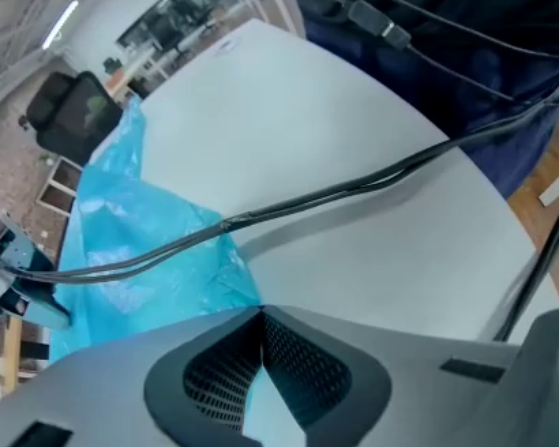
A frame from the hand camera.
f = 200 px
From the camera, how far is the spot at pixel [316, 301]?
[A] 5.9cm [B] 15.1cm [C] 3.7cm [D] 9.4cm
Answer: B
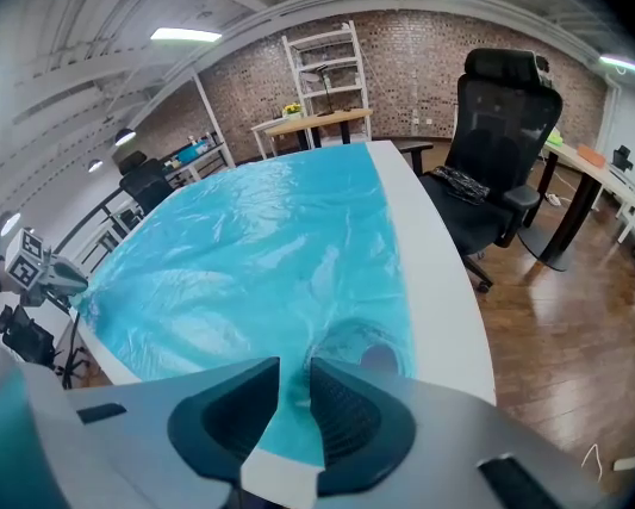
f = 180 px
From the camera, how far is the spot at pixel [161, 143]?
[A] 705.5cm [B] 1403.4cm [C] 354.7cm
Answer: C
